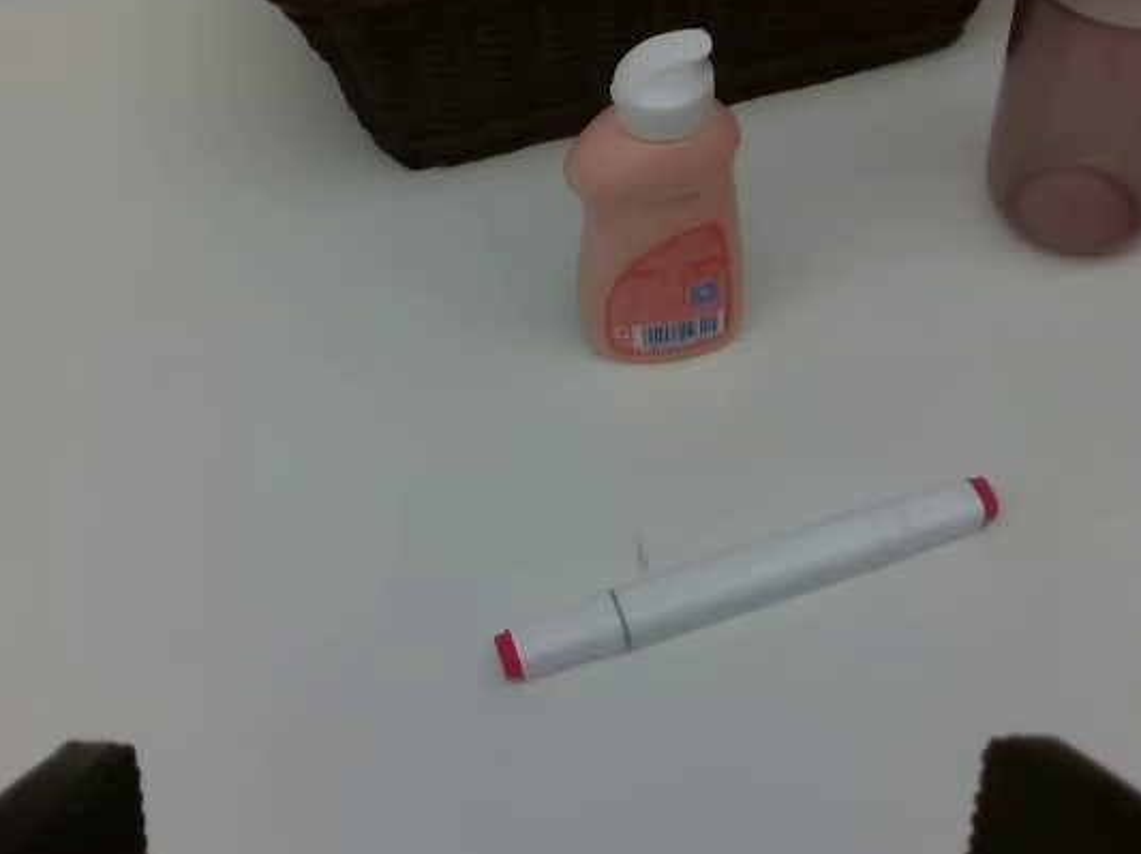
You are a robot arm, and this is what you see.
How wide is the peach-pink white-capped bottle from the gripper's point of view? A rough figure will do. Answer in a sentence.
The true width of the peach-pink white-capped bottle is 5cm.

Before I do anything, I need to know how wide the white pink-tipped marker is. A rough figure will do. Answer in a sentence.
The real width of the white pink-tipped marker is roughly 2cm.

What's your best estimate of how long the white pink-tipped marker is? A rough figure will do. Answer in a sentence.
From one end to the other, the white pink-tipped marker is roughly 16cm.

Camera-to-white pink-tipped marker range? A rough figure will do. Answer in a sentence.
The white pink-tipped marker is at a depth of 39cm.

